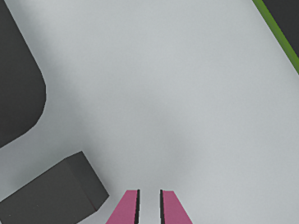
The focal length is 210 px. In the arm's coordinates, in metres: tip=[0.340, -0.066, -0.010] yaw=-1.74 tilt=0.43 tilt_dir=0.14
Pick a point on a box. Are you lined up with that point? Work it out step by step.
Box: at (51, 203)
Going straight down, the gripper lands at: (156, 177)
Gap right in the picture ≈ -0.069 m
Gap up in the picture ≈ -0.013 m
Picture right, in the arm's axes = (cos(yaw), sin(yaw)) = (cos(-1.74), sin(-1.74)) = (-0.168, -0.986)
Picture up, in the arm's axes = (-sin(yaw), cos(yaw)) = (0.986, -0.168)
Move = gap right × picture right + gap up × picture up = -0.069 × (-0.168, -0.986) + (-0.013) × (0.986, -0.168) = (-0.001, 0.070) m
New position = tip + move = (0.340, -0.066) + (-0.001, 0.070) = (0.339, 0.004) m
Distance to move = √((-0.001)² + 0.070²) = 0.070 m
Lined up (within 0.02 m)? 0.070 ≥ 0.02, so no
